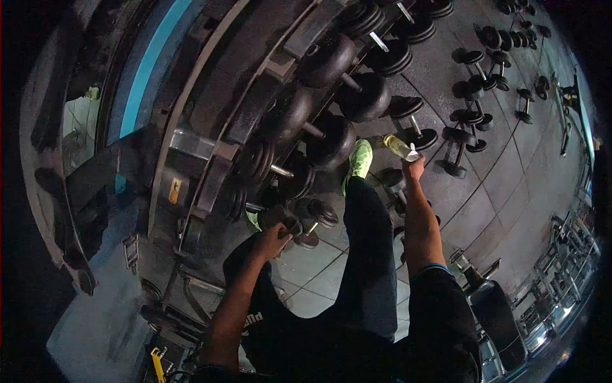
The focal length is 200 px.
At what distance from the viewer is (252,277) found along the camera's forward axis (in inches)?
17.37

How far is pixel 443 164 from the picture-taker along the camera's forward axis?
0.94 m

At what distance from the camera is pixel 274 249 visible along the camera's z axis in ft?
1.78

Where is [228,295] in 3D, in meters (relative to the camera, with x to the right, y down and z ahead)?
(-0.176, 0.227, 0.381)

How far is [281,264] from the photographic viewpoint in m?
1.31

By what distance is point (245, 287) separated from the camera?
402mm

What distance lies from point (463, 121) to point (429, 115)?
0.26m

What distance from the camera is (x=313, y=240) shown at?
1041mm

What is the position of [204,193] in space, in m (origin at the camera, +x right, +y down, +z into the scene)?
(-0.245, -0.003, 0.434)

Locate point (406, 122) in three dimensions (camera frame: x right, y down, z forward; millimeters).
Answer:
(497, -362, 844)

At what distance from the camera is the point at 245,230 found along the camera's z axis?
1109 mm

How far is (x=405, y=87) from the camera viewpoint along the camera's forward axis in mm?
767

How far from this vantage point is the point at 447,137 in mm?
860
